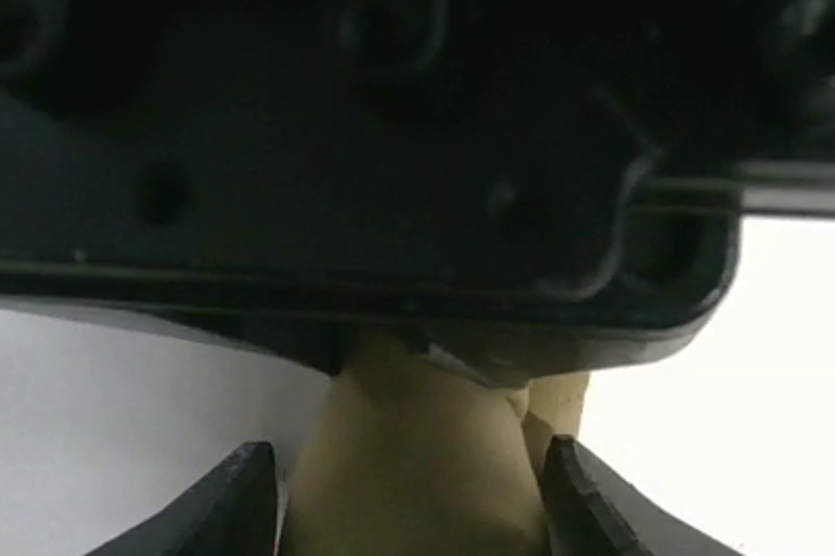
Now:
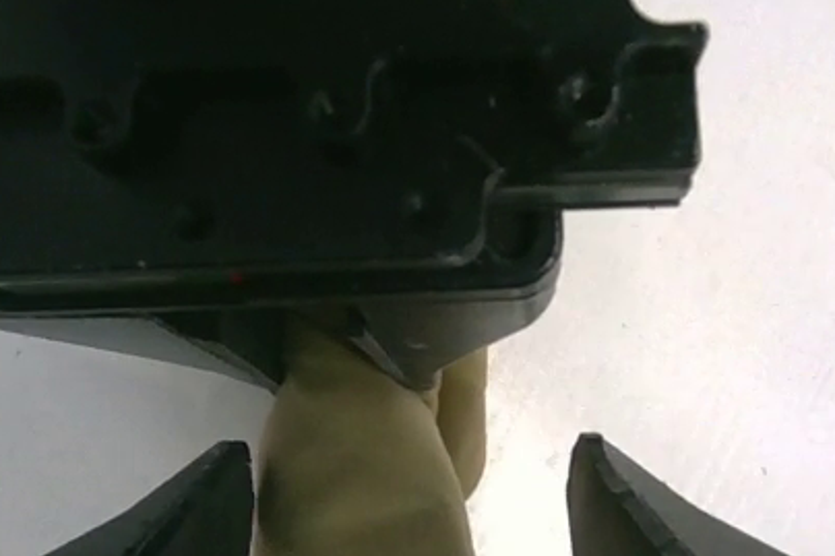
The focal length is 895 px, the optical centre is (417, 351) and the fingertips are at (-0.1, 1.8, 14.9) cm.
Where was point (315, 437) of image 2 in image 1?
[369, 445]
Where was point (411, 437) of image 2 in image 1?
[487, 449]
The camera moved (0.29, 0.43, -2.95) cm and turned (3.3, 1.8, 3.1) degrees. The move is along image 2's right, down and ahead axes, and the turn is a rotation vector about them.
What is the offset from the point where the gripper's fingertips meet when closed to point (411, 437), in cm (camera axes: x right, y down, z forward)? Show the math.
In image 1: (487, 449)
Lens distortion: small
Without the rotation = (487, 449) rotated by (-3.3, -1.8, -3.1) degrees = (466, 498)
Parallax in y = 498 - 437 = 61 px
Pixels from centre = 498 - 351 = 147 px
Depth = (focal length × move down - pixels from centre × move ahead) / parallax = (895 × 0.43 - 147 × (-2.95)) / 61 = (384.85 - (-433.65)) / 61 = 818.5 / 61 = 13.4 cm
Right of the camera = (x - centre x) × depth / focal length = (411 - 417) × 13.4 / 895 = -0.1 cm
Down from the camera = (y - centre y) × depth / focal length = (437 - 351) × 13.4 / 895 = 1.3 cm
Offset = (right, down, depth) - fingertips = (-0.1, 1.3, 13.4) - (-0.1, 1.8, 14.9) = (0.0, -0.5, -1.5) cm
Is that point where the fingertips would close? maybe
